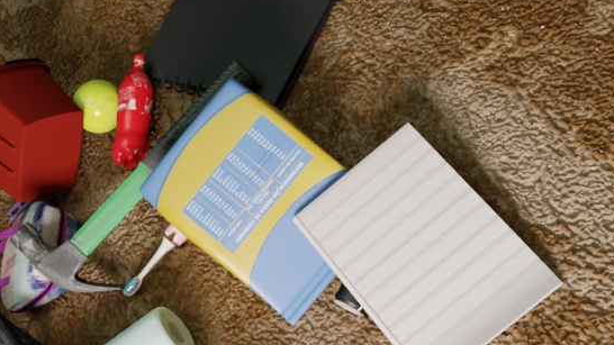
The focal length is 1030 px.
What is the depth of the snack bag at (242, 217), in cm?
103.6
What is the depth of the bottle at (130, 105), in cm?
123.3
